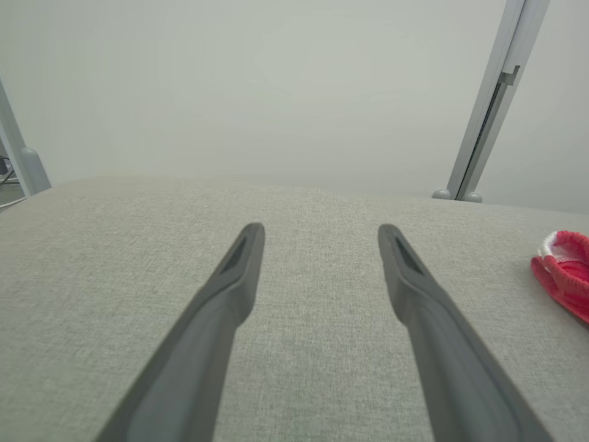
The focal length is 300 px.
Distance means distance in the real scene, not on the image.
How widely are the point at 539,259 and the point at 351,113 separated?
43.1 centimetres

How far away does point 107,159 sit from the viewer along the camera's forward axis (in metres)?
0.710

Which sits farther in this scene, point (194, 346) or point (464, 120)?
point (464, 120)

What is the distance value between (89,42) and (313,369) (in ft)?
2.286

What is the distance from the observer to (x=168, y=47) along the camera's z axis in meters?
0.557

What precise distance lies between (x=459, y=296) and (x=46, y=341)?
25.9 centimetres

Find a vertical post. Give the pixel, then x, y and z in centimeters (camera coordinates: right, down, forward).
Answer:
[488,110], at (37.4, -21.3, 52.9)

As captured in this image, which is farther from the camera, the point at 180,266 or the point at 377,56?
the point at 377,56

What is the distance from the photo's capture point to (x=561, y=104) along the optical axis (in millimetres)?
484

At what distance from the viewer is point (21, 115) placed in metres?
0.684

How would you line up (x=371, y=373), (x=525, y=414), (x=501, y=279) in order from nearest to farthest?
(x=525, y=414), (x=371, y=373), (x=501, y=279)

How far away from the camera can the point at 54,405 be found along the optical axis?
15.6 centimetres

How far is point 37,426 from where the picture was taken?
0.148 meters

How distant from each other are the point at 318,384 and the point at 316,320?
0.130ft

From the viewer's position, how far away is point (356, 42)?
497 millimetres

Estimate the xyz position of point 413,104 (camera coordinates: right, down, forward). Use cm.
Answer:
(22.4, -21.9, 53.5)

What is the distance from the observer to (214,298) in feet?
0.250

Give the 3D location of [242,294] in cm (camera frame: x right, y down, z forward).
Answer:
(-1.3, 2.0, 8.3)
